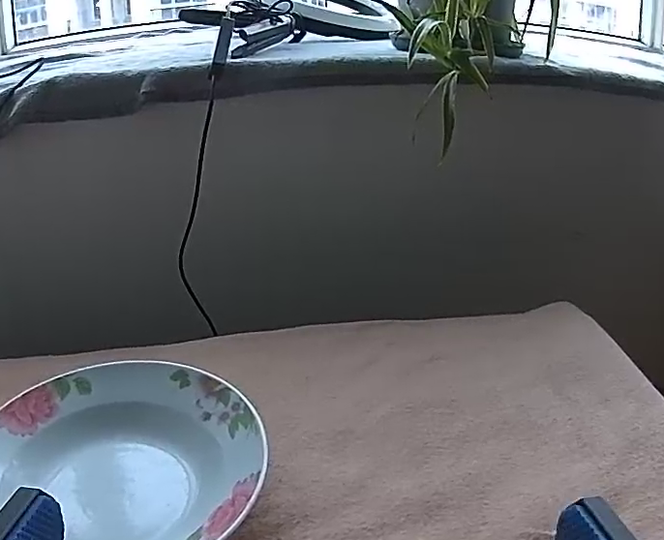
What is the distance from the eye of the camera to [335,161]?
0.560m

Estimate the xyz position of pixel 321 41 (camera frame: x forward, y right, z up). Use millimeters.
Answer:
(728, -11, 295)

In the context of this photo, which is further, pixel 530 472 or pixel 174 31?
pixel 174 31

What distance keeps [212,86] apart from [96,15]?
0.892 metres

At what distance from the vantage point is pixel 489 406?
377 millimetres

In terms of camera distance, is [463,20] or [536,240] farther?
[536,240]

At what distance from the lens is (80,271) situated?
55.2cm

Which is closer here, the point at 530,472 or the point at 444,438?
the point at 530,472

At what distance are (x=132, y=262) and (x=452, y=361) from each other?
32.2 centimetres

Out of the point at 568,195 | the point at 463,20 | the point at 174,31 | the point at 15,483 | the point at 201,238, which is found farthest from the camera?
the point at 174,31

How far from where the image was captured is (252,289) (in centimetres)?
59.4

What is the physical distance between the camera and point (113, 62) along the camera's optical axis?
553 mm

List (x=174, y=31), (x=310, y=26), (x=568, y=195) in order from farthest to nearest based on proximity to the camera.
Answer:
(x=174, y=31) → (x=310, y=26) → (x=568, y=195)

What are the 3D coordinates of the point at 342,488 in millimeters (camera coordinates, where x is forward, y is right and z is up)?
(315, 6, -120)

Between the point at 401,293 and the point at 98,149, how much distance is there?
1.115 ft

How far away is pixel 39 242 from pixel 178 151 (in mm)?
165

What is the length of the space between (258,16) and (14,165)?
291 mm

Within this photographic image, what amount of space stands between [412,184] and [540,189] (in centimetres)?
14.6

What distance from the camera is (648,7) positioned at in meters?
1.267

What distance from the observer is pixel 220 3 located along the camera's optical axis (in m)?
1.218

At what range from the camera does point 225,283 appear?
58.5cm

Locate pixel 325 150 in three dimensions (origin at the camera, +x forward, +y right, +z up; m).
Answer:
(0.554, -0.005, 0.113)

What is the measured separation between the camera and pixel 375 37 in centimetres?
78.1
